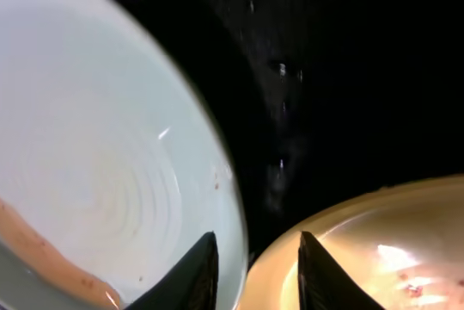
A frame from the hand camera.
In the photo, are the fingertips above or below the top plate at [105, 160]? below
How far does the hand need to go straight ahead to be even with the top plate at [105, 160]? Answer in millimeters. 39 mm
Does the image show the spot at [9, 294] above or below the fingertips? below
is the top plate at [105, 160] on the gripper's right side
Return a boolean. false
